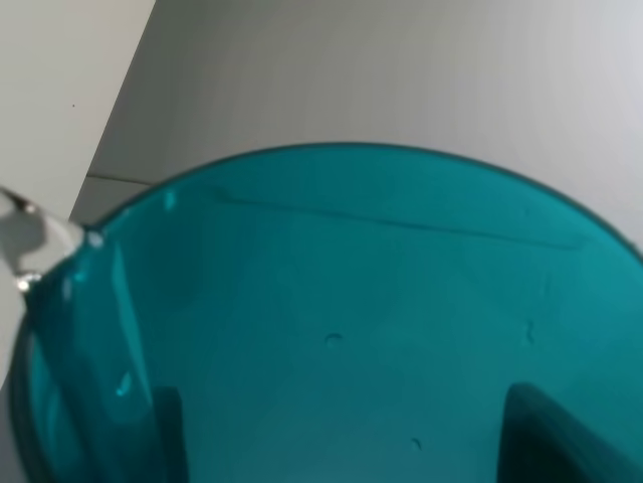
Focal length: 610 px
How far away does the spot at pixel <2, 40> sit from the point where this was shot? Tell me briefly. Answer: Estimated at 11.9 inches.
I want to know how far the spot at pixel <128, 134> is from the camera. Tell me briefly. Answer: Roughly 21.4 inches from the viewpoint.
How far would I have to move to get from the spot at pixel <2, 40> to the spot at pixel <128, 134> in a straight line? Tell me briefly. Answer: ~9.5 inches
